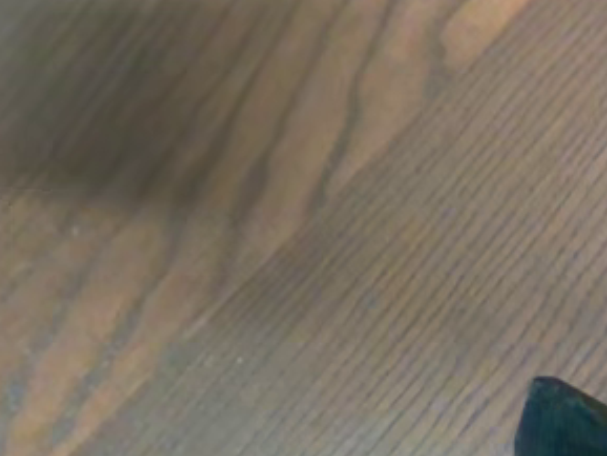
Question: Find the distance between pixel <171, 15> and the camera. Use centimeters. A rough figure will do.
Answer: 28 centimeters

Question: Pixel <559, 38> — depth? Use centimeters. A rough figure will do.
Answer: 28 centimeters

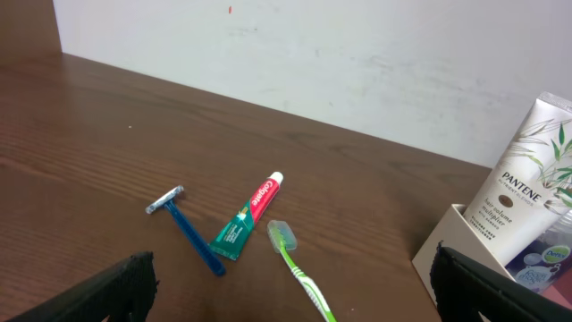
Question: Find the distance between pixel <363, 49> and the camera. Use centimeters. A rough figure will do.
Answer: 53 centimeters

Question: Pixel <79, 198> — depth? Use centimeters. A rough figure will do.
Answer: 31 centimeters

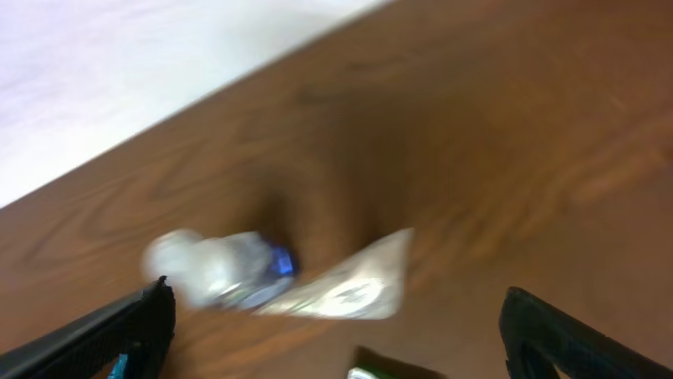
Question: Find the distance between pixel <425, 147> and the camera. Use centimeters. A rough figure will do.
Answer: 38 centimeters

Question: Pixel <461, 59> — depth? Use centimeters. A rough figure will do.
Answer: 41 centimeters

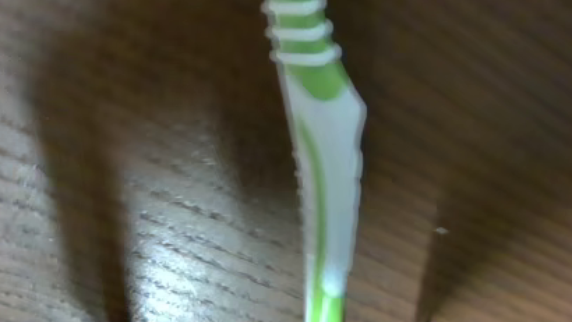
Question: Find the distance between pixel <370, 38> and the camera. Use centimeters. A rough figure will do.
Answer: 8 centimeters

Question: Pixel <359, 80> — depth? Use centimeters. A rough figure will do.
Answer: 8 centimeters

